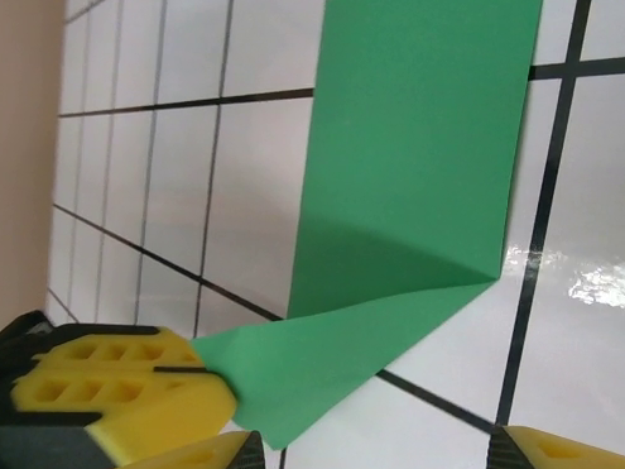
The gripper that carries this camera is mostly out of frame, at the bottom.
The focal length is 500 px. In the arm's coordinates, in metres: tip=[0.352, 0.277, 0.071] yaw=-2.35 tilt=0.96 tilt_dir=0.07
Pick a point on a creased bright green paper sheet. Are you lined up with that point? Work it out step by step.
Creased bright green paper sheet: at (426, 56)
Spot straight below the gripper: (538, 412)
Offset right in the image ≈ -0.030 m
Offset up in the image ≈ 0.111 m
Image right, in the arm's axes = (cos(yaw), sin(yaw)) = (cos(-2.35), sin(-2.35)) = (-0.703, -0.711)
Image up, in the arm's axes = (-sin(yaw), cos(yaw)) = (0.711, -0.703)
Move = offset right · image right + offset up · image up = -0.030 · (-0.703, -0.711) + 0.111 · (0.711, -0.703) = (0.100, -0.057) m
Goal = tip + move = (0.352, 0.277) + (0.100, -0.057) = (0.452, 0.220) m
Length of the move = √(0.100² + (-0.057)²) = 0.115 m
Lined up (within 0.02 m)? 0.115 ≥ 0.02, so no
